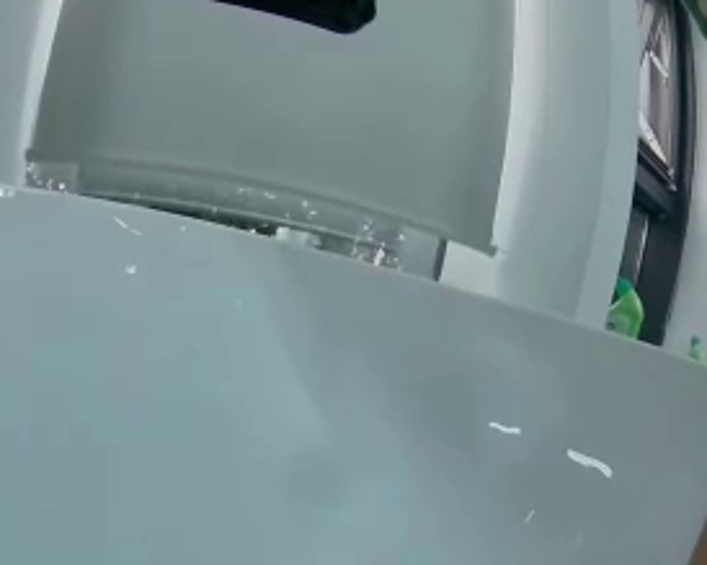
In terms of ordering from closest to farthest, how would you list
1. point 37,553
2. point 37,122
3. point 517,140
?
point 37,553
point 37,122
point 517,140

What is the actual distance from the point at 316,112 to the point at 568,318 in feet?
1.571

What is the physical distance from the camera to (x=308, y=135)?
0.598 metres

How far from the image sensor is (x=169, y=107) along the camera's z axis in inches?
20.28

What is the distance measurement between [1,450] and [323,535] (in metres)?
0.292

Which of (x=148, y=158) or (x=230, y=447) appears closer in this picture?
(x=230, y=447)

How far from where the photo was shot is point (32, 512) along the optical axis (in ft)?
0.689

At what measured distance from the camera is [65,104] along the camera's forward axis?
456 millimetres

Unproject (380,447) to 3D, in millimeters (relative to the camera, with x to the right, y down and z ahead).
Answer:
(28, 135, 315)

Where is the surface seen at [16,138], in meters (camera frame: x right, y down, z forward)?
(-0.406, -0.227, 0.405)

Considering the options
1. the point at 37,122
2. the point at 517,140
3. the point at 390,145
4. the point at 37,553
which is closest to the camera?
the point at 37,553

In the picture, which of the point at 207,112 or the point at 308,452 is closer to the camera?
the point at 308,452

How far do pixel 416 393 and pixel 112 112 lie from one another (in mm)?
523

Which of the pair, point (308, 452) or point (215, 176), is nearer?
point (308, 452)

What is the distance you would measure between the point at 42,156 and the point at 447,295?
1.739ft

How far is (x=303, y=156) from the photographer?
59.5 cm

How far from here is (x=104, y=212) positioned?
27.1 cm

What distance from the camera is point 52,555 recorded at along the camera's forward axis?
8.24 inches

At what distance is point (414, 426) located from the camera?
0.325 m

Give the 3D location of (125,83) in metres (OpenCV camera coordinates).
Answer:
(-0.286, -0.296, 0.489)

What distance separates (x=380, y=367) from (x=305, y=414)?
2.86 inches

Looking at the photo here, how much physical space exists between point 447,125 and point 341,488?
0.612 metres

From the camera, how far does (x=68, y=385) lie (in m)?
0.241
